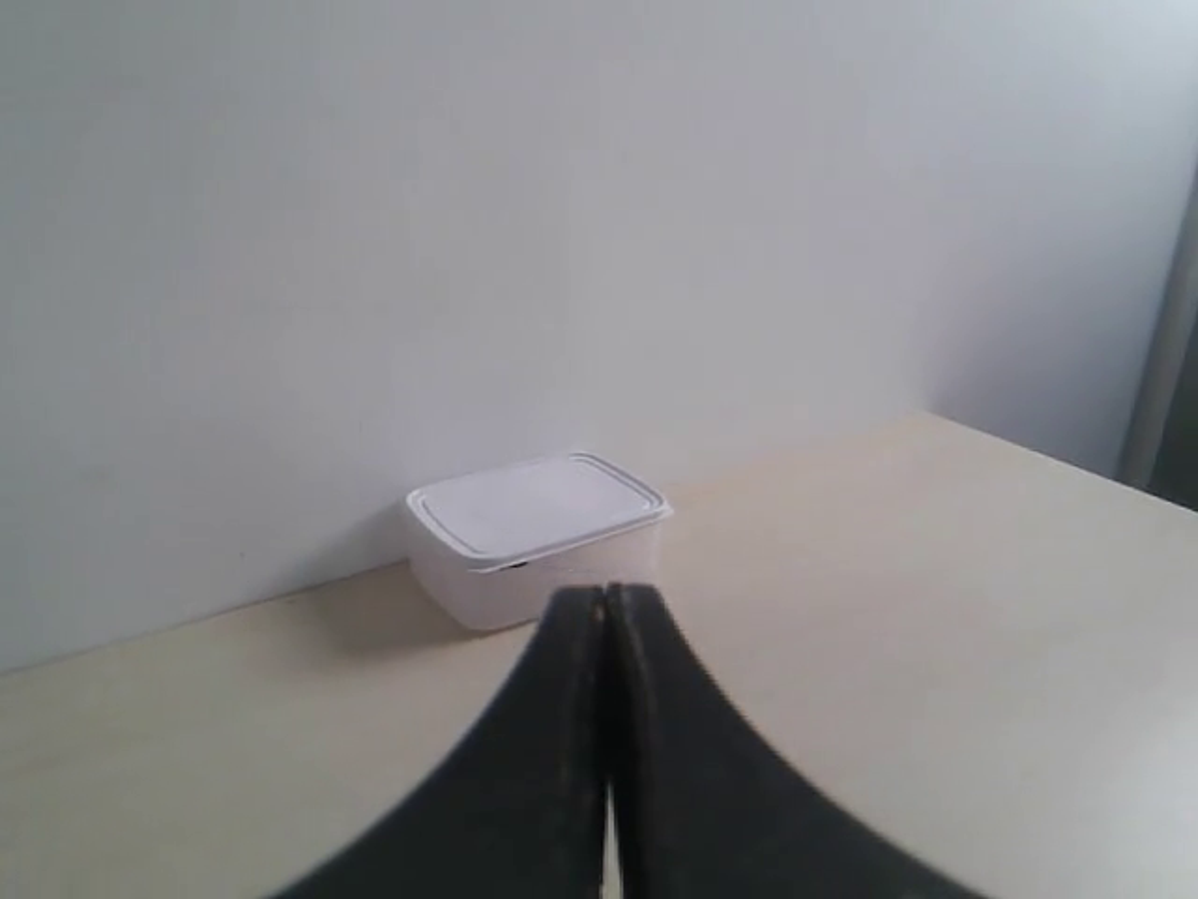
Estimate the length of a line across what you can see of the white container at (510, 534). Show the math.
True span ~ 20.1 cm
Edges: (414, 569), (669, 505)
Span in pixels = sqrt((669 - 414)**2 + (569 - 505)**2) = 263 px
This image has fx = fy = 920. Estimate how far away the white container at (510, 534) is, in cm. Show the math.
Distance = focal length * true span / span in pixels = 920 * 20.1 / 263 = 70.3 cm
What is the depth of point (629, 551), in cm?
69.9
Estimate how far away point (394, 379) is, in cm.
68.6
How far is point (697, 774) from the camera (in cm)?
7.4
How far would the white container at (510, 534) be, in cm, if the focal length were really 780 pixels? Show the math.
Distance = focal length * true span / span in pixels = 780 * 20.1 / 263 = 59.6 cm
